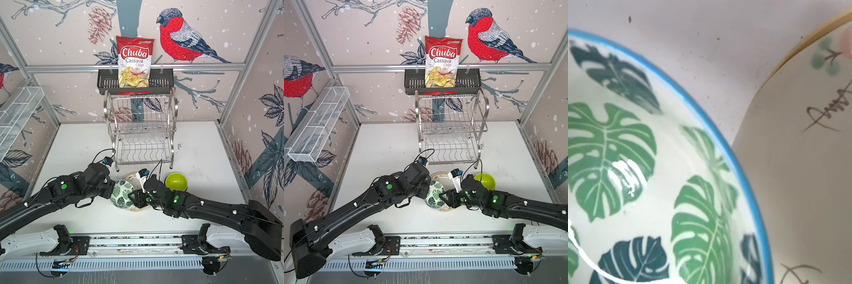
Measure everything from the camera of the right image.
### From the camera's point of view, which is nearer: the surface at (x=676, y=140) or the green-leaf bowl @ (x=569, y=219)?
surface at (x=676, y=140)

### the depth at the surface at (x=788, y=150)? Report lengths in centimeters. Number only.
19.8

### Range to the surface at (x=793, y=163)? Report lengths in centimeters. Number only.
19.5

